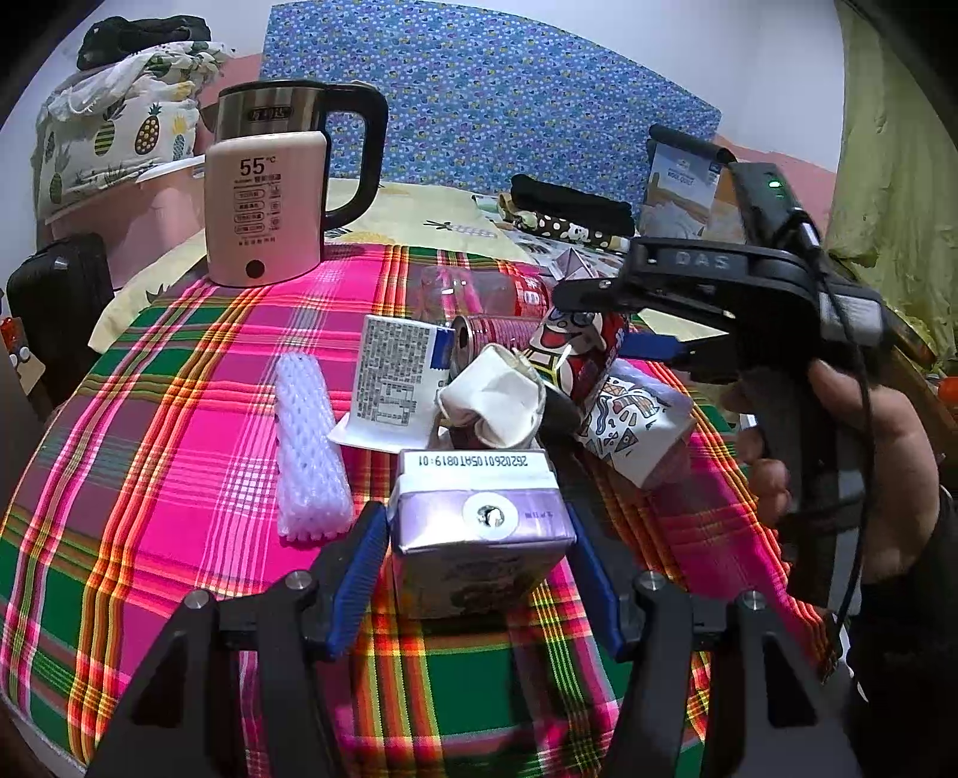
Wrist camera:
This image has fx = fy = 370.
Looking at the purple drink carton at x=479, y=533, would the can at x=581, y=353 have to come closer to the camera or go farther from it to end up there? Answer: closer
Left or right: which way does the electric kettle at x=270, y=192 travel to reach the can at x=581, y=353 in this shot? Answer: right
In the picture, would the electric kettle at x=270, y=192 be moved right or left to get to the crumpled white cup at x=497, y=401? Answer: right
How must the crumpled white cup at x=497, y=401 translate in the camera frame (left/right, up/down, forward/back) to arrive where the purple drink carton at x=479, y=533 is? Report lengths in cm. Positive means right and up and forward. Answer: (-0.8, -3.7, -4.6)
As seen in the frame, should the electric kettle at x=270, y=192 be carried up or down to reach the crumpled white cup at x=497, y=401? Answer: down
